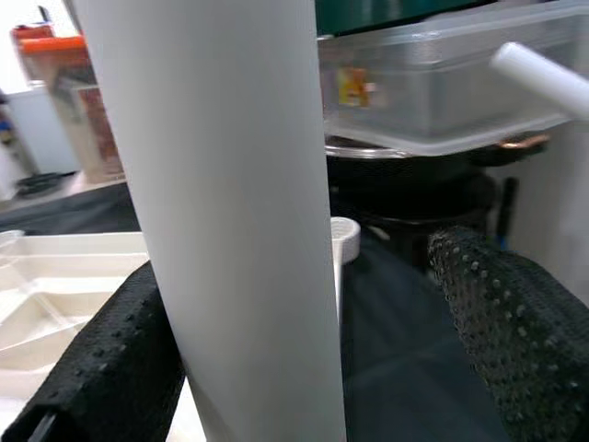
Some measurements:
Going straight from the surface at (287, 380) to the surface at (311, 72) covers 5.6cm.
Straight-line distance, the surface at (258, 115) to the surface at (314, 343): 4.4cm.
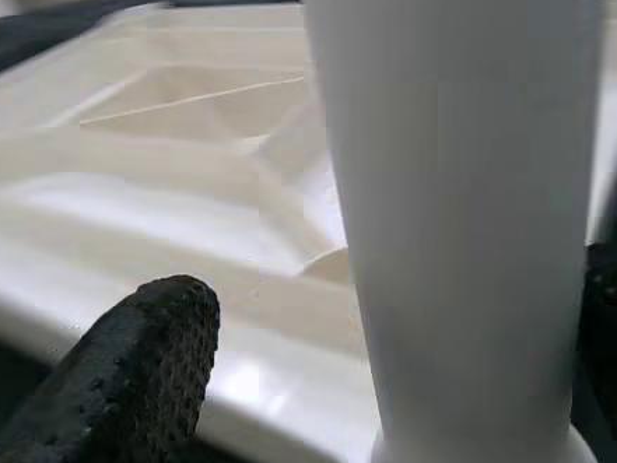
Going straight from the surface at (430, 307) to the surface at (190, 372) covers 3.6cm.
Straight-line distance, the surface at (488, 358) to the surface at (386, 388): 2.0cm.
